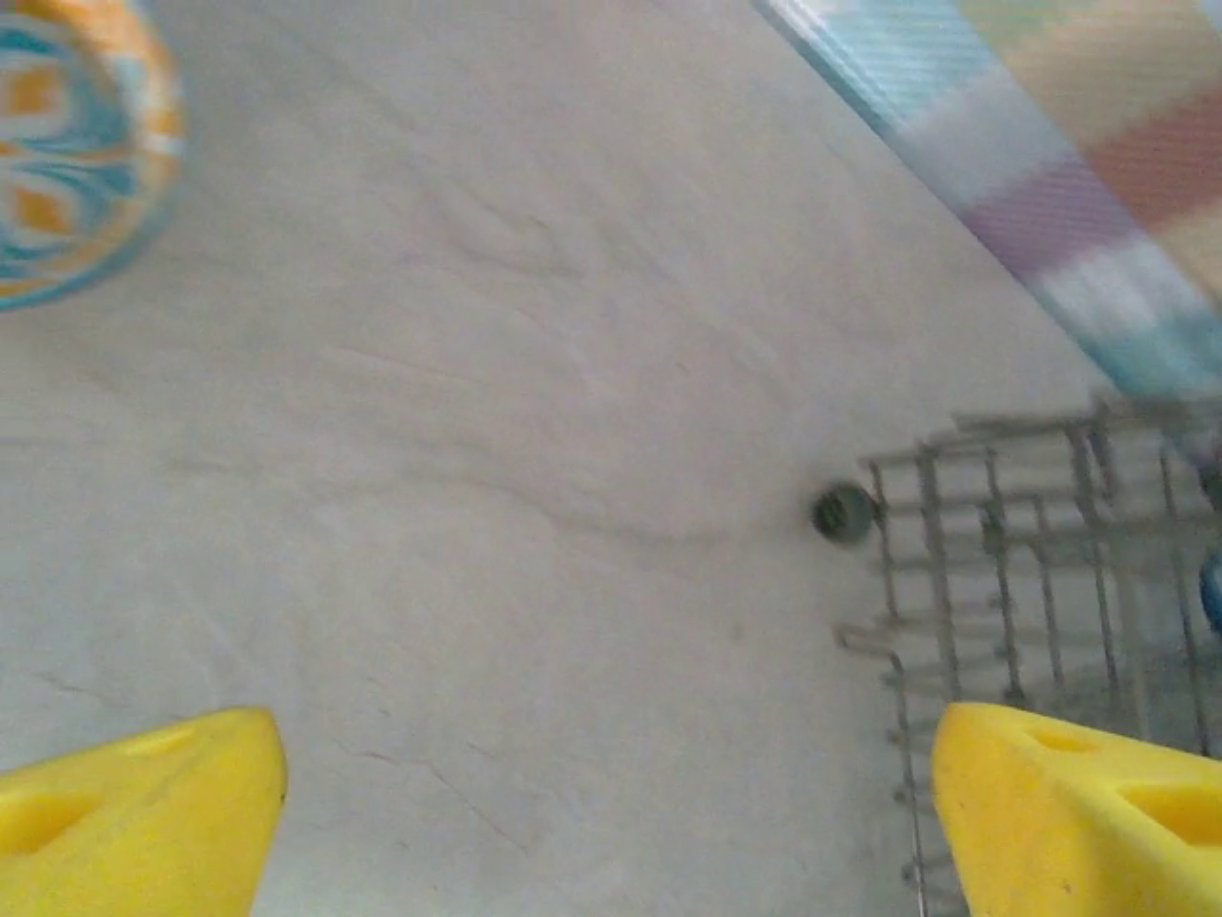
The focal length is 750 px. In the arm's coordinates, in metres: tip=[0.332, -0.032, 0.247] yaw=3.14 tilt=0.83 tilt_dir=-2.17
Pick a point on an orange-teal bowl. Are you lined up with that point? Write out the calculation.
Orange-teal bowl: at (67, 144)
Spot straight below the gripper: (291, 660)
Offset right in the picture ≈ -0.086 m
Offset up in the picture ≈ 0.167 m
Picture right, in the arm's axes = (cos(yaw), sin(yaw)) = (cos(3.14), sin(3.14)) = (-1.000, 0.002)
Picture up, in the arm's axes = (-sin(yaw), cos(yaw)) = (-0.002, -1.000)
Move = offset right · picture right + offset up · picture up = -0.086 · (-1.000, 0.002) + 0.167 · (-0.002, -1.000) = (0.086, -0.167) m
New position = tip + move = (0.332, -0.032) + (0.086, -0.167) = (0.418, -0.199) m
Length of the move = √(0.086² + (-0.167)²) = 0.188 m
Lined up (within 0.02 m)? 0.188 ≥ 0.02, so no
